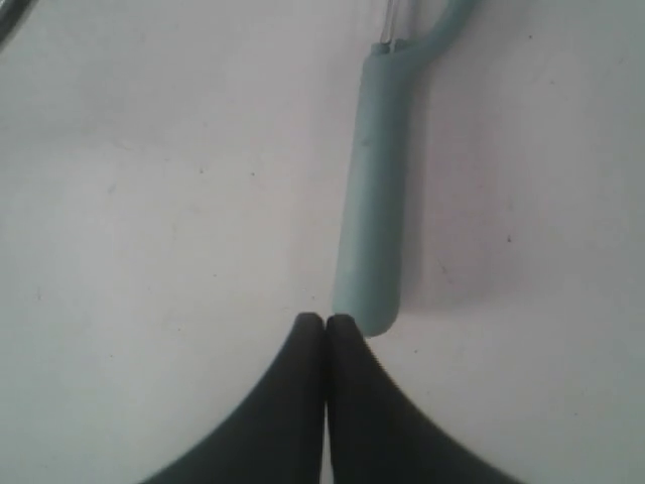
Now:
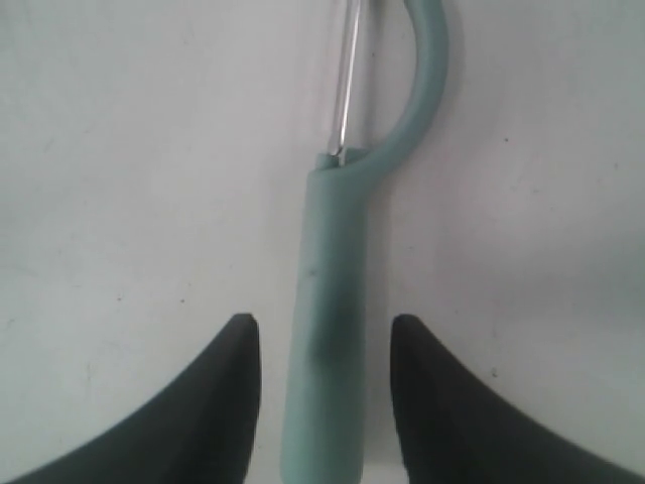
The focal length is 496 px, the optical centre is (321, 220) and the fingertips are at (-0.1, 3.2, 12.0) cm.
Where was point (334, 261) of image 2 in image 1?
[384, 133]
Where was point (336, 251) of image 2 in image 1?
[386, 124]
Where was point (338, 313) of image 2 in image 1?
[387, 173]
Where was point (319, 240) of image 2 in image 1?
[373, 114]
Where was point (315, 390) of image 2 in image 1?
[368, 229]
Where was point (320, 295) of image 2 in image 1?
[372, 161]
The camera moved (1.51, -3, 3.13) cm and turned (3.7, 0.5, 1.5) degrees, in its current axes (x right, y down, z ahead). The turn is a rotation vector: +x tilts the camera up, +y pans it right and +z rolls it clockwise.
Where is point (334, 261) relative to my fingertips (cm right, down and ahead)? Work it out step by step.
Match in image 1: (384, 133)
Lens distortion: small
With the camera's turn undone = (384, 133) rotated by (-3.7, -0.5, -1.5) degrees = (377, 164)
Disparity in y = 164 − 261 = -97 px
Pixels from centre = 164 − 220 = -56 px
Depth = (focal length × move down − pixels from centre × move ahead) ÷ disparity = (496 × (-3) − (-56) × 3.13) ÷ (-97) = (-1488 − (-175.28)) ÷ (-97) = -1312.72 ÷ (-97) = 13.5 cm
Right of the camera = (x − centre x) × depth ÷ focal length = (334 − 321) × 13.5 ÷ 496 = 0.4 cm
Down from the camera = (y − centre y) × depth ÷ focal length = (261 − 220) × 13.5 ÷ 496 = 1.1 cm
Offset = (right, down, depth) − fingertips = (0.4, 1.1, 13.5) − (-0.1, 3.2, 12.0) = (0.5, -2.1, 1.5) cm
Between the fingers? no
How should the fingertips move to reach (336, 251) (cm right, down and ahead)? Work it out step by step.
Match in image 1: (386, 124)
Lens distortion: small
With the camera's turn undone = (386, 124) rotated by (-3.7, -0.5, -1.5) degrees = (379, 155)
Disparity in y = 155 − 251 = -96 px
Pixels from centre = 155 − 220 = -65 px
Depth = (focal length × move down − pixels from centre × move ahead) ÷ disparity = (496 × (-3) − (-65) × 3.13) ÷ (-96) = (-1488 − (-203.45)) ÷ (-96) = -1284.55 ÷ (-96) = 13.4 cm
Right of the camera = (x − centre x) × depth ÷ focal length = (336 − 321) × 13.4 ÷ 496 = 0.4 cm
Down from the camera = (y − centre y) × depth ÷ focal length = (251 − 220) × 13.4 ÷ 496 = 0.8 cm
Offset = (right, down, depth) − fingertips = (0.4, 0.8, 13.4) − (-0.1, 3.2, 12.0) = (0.5, -2.4, 1.4) cm
Between the fingers? no
